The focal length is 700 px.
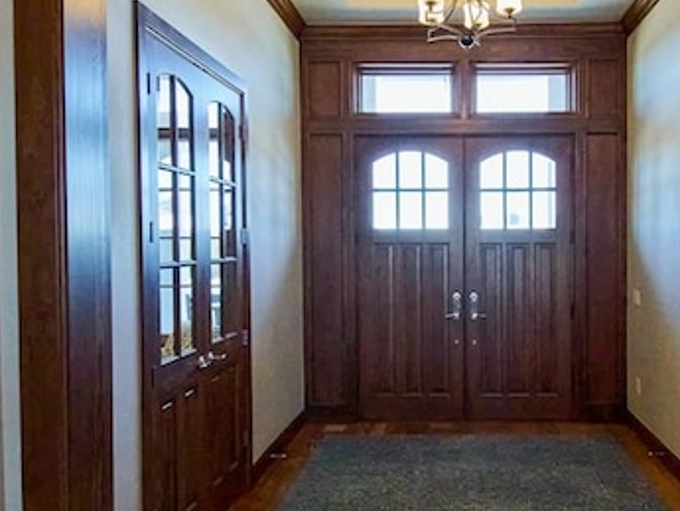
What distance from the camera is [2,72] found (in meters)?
1.80

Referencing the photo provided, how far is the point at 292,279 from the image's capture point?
552cm

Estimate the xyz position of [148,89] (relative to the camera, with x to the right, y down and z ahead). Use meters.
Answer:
(-0.78, -0.69, 3.07)

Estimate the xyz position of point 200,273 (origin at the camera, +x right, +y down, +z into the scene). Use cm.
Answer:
(-68, 9, 362)

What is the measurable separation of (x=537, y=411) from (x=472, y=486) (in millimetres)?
1641

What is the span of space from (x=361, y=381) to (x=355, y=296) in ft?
2.33

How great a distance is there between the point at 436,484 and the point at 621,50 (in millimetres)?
3687

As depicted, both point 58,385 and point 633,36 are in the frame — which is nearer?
point 58,385

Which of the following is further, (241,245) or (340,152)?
(340,152)

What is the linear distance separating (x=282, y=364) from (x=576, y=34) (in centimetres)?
347

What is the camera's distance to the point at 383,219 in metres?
5.80

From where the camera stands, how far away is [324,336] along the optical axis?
5875 mm

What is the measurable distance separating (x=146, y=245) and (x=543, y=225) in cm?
352

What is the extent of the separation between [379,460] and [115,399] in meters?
2.46

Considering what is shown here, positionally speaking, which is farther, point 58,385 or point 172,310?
point 172,310

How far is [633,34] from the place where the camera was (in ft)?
17.1

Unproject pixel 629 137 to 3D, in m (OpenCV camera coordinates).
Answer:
(2.33, -0.96, 5.33)

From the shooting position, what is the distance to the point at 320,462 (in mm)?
4824

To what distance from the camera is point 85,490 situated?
6.09ft

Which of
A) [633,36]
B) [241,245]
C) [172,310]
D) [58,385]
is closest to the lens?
[58,385]

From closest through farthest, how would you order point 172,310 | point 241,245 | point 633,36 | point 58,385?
1. point 58,385
2. point 172,310
3. point 241,245
4. point 633,36

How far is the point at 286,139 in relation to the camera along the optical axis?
5422mm

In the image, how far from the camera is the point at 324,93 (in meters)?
5.80
